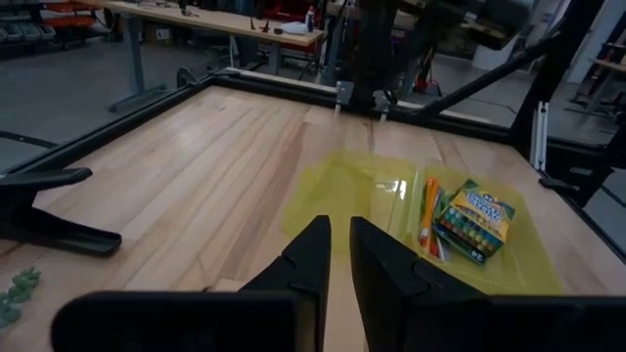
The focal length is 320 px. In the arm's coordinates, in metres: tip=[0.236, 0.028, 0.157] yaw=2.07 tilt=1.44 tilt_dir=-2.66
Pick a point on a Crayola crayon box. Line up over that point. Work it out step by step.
Crayola crayon box: pixel (474, 219)
Where the gripper would land: below the picture
Offset right in the picture ~ 0.198 m
Offset up in the picture ~ 0.223 m
Picture right, in the arm's axes = (cos(yaw), sin(yaw)) = (cos(2.07), sin(2.07)) = (-0.479, 0.878)
Picture up, in the arm's axes = (-sin(yaw), cos(yaw)) = (-0.878, -0.479)
Move = offset right * picture right + offset up * picture up = 0.198 * (-0.479, 0.878) + 0.223 * (-0.878, -0.479) = (-0.291, 0.067) m
New position = tip + move = (0.236, 0.028) + (-0.291, 0.067) = (-0.055, 0.095) m
Distance to move = sqrt((-0.291)**2 + 0.067**2) = 0.299 m
Lined up already (within 0.02 m)? 0.299 >= 0.02, so no
